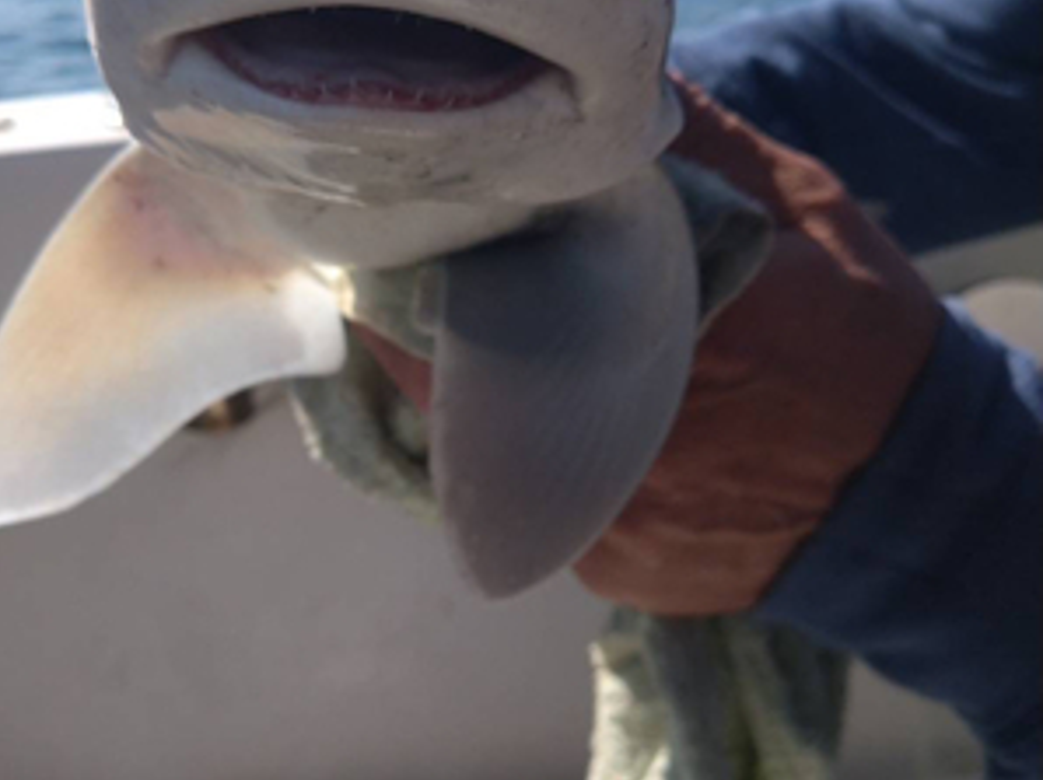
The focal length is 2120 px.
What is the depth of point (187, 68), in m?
0.39
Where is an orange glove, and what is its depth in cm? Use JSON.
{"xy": [764, 390], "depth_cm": 53.7}
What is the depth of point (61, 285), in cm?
56.4
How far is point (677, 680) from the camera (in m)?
0.58
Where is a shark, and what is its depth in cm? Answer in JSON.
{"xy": [369, 85], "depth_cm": 37.6}
